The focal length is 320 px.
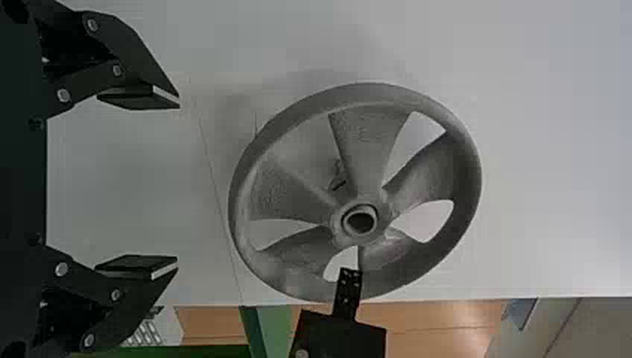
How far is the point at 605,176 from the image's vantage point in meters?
0.458

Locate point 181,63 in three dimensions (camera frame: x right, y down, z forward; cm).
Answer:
(-15.7, -13.8, 37.5)

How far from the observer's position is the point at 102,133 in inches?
16.63

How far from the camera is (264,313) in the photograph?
2.158ft

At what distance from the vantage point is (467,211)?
36.4cm

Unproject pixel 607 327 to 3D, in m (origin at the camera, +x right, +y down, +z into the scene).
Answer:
(1.215, 0.608, 1.330)

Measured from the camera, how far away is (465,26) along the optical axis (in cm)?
35.4

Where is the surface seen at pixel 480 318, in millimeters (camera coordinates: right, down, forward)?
(692, 573, 1335)

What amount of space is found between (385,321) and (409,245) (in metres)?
1.067

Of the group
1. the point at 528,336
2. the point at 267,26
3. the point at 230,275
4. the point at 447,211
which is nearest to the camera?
the point at 267,26

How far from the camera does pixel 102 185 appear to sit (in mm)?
465

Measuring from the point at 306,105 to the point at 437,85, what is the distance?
0.198m

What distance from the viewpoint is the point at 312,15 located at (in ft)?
1.144

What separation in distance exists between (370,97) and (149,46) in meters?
0.269

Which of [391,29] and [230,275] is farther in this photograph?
[230,275]

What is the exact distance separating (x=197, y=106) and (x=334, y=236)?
23.4 cm

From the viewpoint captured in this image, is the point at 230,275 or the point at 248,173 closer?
the point at 248,173

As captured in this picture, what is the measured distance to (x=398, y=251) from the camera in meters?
0.434

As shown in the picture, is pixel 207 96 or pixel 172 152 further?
pixel 172 152

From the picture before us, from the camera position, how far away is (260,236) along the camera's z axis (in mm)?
517

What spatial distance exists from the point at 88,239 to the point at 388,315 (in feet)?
3.721

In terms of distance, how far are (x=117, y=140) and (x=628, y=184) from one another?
72.3 cm

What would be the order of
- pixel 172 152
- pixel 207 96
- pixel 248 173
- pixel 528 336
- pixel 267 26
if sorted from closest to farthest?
1. pixel 248 173
2. pixel 267 26
3. pixel 207 96
4. pixel 172 152
5. pixel 528 336
